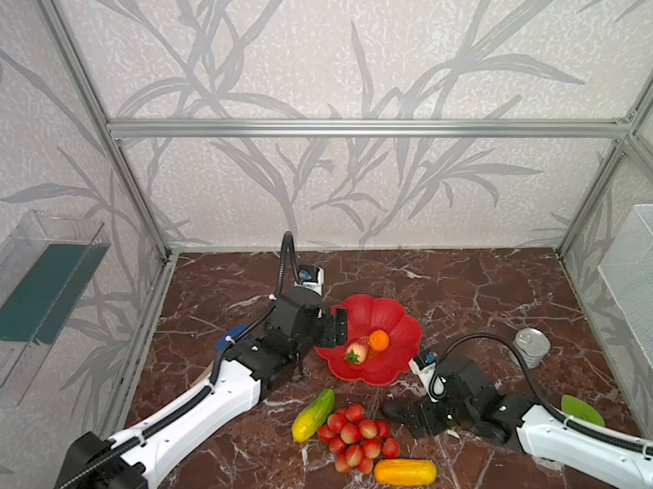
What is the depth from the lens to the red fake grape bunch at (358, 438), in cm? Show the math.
Edge pixels: (343, 408), (373, 468)
Physical size ≈ 12.9 cm
Apparent size = √((373 - 343)² + (468 - 408)²) = 67 px
Focal length ≈ 420 px
Depth = focal length × physical size / apparent size = 420 × 12.9 / 67 = 80.9 cm
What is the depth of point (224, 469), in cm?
84.8
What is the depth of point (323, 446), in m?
0.876
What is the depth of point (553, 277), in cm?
118.4
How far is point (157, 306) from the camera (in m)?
1.138
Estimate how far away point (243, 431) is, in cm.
89.9
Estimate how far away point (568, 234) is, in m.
1.224
